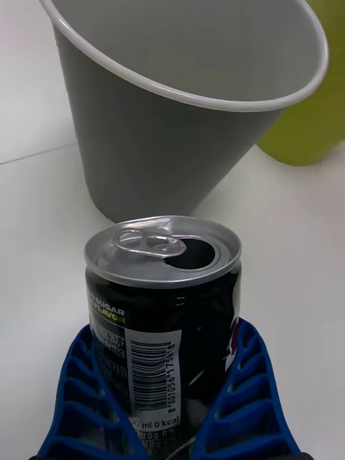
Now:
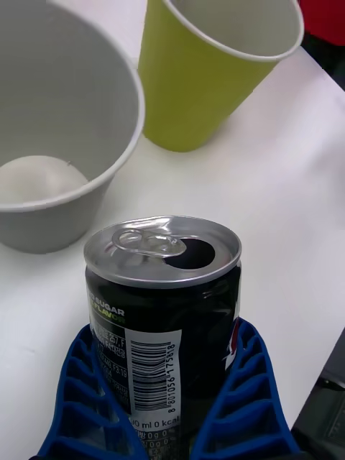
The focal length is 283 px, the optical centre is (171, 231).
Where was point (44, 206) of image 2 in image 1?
[222, 105]
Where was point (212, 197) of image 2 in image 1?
[319, 214]
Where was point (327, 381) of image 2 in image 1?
out of view
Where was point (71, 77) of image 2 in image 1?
[225, 40]
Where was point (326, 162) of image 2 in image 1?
out of view
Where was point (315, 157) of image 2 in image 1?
out of view
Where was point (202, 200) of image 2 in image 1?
[308, 214]
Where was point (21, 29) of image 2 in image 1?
out of view
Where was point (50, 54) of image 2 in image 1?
[213, 12]
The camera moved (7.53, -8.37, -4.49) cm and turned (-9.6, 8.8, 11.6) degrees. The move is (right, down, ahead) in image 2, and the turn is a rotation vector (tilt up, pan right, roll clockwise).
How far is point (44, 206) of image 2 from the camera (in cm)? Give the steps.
Match in image 1: (222, 105)
Lens distortion: small
With the camera's turn undone = (222, 105) rotated by (9.6, -8.8, -11.6) degrees = (147, 41)
Shift in y = 41 − 206 = -165 px
Pixels from centre = 41 − 231 = -190 px
Depth = (focal length × move down − pixels from centre × move ahead) / shift = (283 × (-8.37) − (-190) × (-4.49)) / (-165) = (-2368.71 − 853.1) / (-165) = -3221.81 / (-165) = 19.5 cm
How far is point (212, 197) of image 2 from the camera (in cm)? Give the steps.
Match in image 1: (319, 214)
Lens distortion: small
With the camera's turn undone = (319, 214) rotated by (9.6, -8.8, -11.6) degrees = (260, 144)
Shift in y = 144 − 197 = -53 px
Pixels from centre = 144 − 231 = -87 px
Depth = (focal length × move down − pixels from centre × move ahead) / shift = (283 × (-8.37) − (-87) × (-4.49)) / (-53) = (-2368.71 − 390.63) / (-53) = -2759.34 / (-53) = 52.1 cm
